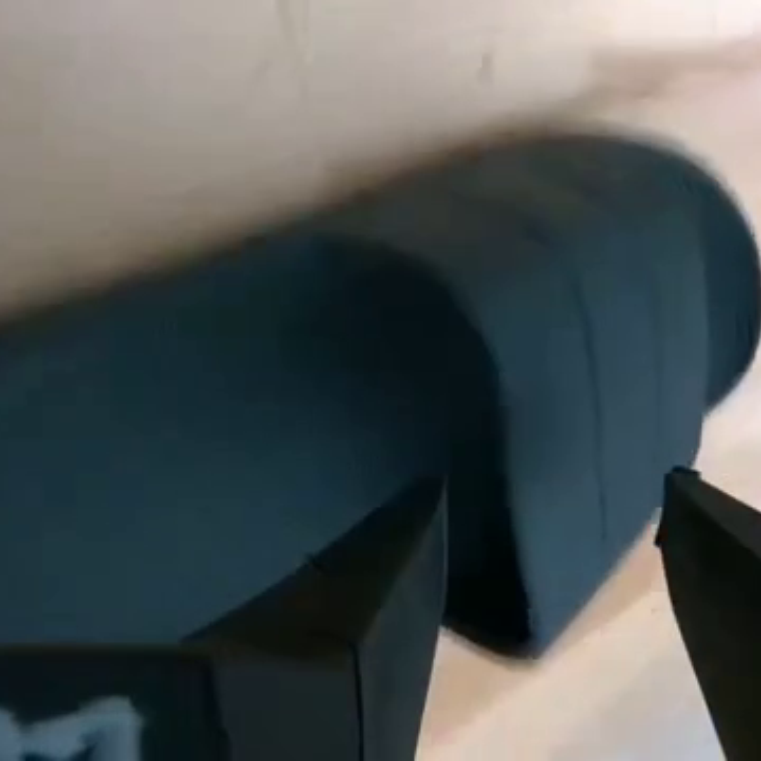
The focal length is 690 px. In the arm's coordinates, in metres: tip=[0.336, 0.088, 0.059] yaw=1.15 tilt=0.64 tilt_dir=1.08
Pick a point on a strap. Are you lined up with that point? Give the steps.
Strap: at (588, 360)
Going straight down, the gripper lands at: (480, 455)
Offset right in the picture ≈ 0.026 m
Offset up in the picture ≈ 0.012 m
Picture right, in the arm's axes = (cos(yaw), sin(yaw)) = (cos(1.15), sin(1.15)) = (0.408, 0.913)
Picture up, in the arm's axes = (-sin(yaw), cos(yaw)) = (-0.913, 0.408)
Move = offset right × picture right + offset up × picture up = 0.026 × (0.408, 0.913) + 0.012 × (-0.913, 0.408) = (0.000, 0.029) m
Goal = tip + move = (0.336, 0.088) + (0.000, 0.029) = (0.336, 0.117) m
Distance to move = √(0.000² + 0.029²) = 0.029 m
Lined up (within 0.02 m)? 0.029 ≥ 0.02, so no
